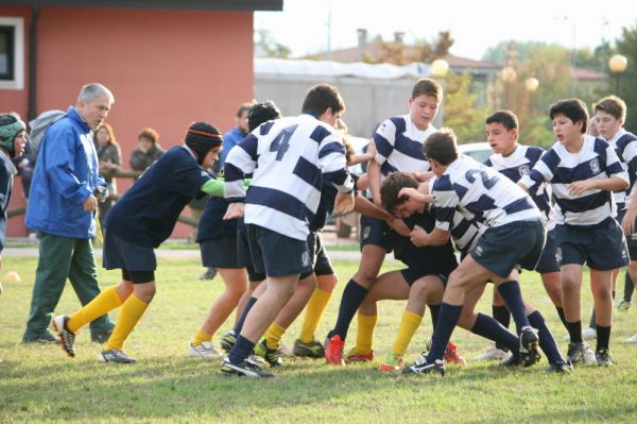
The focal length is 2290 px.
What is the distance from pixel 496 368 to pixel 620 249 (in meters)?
1.40

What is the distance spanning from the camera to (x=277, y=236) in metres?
14.1

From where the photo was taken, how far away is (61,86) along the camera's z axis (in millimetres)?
42375

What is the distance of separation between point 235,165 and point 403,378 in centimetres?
173

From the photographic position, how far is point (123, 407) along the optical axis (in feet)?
40.5

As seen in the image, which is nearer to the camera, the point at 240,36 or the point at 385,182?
the point at 385,182

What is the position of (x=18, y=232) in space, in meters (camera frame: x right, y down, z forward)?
(-5.45, 0.37, 41.62)

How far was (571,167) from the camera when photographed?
1566cm

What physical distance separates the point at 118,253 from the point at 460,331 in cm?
499

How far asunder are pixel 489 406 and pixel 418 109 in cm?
403

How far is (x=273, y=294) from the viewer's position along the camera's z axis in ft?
46.7

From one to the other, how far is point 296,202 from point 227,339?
2.59 m

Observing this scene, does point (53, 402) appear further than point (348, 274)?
No

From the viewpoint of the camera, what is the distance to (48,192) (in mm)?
17578

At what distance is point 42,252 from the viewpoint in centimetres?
1775

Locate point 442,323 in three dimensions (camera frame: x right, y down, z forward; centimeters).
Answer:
(77, 70, 1433)

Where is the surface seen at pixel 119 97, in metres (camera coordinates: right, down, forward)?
(-3.74, -2.16, 43.06)

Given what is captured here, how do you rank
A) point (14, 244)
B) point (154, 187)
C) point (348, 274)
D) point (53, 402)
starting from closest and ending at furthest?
1. point (53, 402)
2. point (154, 187)
3. point (348, 274)
4. point (14, 244)

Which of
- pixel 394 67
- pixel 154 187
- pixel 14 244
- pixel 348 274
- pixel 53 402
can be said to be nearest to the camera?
pixel 53 402

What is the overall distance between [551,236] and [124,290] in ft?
10.6

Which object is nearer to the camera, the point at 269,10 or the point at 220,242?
the point at 220,242

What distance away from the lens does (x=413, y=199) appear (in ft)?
48.1

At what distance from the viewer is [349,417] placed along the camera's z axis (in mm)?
11758
